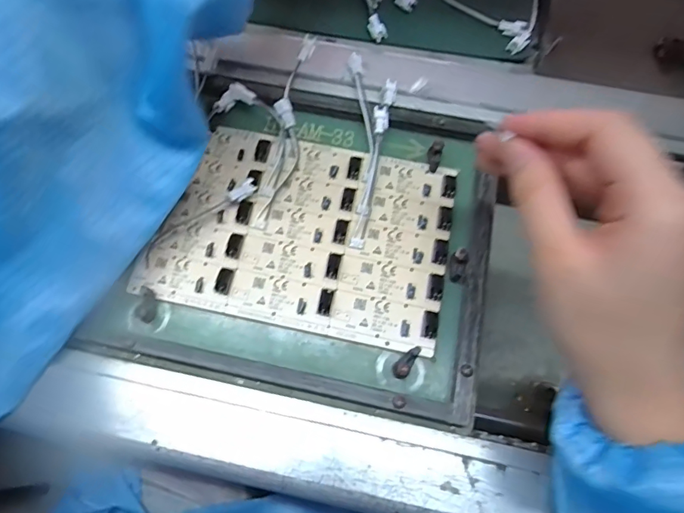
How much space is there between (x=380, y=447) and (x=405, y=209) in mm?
150

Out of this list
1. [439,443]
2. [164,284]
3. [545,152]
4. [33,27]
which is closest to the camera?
[33,27]

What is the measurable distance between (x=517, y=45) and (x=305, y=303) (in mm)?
247

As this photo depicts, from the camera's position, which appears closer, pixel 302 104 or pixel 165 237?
pixel 165 237

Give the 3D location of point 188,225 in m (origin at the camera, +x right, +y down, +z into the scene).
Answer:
(-0.102, -0.020, 0.296)

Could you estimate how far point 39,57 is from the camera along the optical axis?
18.3 cm

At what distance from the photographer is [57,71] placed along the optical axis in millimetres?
190

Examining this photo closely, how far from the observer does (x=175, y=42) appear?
0.19 metres

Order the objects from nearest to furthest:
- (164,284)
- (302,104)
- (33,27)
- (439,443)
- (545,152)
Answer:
1. (33,27)
2. (545,152)
3. (439,443)
4. (164,284)
5. (302,104)

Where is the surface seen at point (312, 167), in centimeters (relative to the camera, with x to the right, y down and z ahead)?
(-2.1, -6.2, 31.5)

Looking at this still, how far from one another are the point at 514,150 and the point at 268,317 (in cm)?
16.6

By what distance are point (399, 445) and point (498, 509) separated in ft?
0.19

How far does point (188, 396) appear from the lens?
25.3 centimetres

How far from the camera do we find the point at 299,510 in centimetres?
45.3

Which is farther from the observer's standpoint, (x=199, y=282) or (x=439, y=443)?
(x=199, y=282)

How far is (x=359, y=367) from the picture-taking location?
0.28 meters

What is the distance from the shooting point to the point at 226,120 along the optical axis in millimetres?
320

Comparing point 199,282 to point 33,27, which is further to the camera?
point 199,282

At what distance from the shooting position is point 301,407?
0.853 ft

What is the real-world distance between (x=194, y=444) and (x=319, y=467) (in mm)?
70

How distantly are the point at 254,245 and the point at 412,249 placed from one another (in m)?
0.10

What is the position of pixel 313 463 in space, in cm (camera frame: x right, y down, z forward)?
(-1.6, 11.2, 24.5)

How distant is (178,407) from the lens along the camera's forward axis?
250mm
